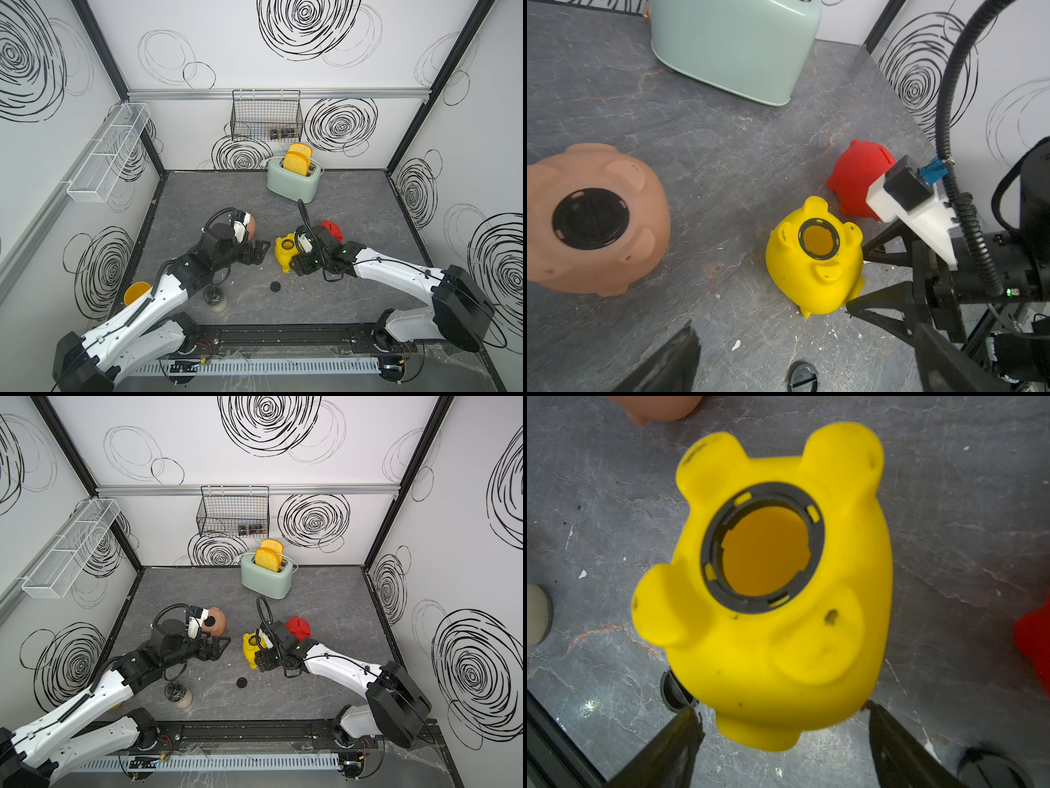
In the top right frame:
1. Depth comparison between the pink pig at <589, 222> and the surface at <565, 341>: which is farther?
It's the surface at <565, 341>.
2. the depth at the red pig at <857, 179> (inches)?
The red pig at <857, 179> sits about 13.4 inches away.
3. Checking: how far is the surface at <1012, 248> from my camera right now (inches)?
Somewhere near 6.9 inches.
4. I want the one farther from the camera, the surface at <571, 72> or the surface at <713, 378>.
The surface at <571, 72> is further.
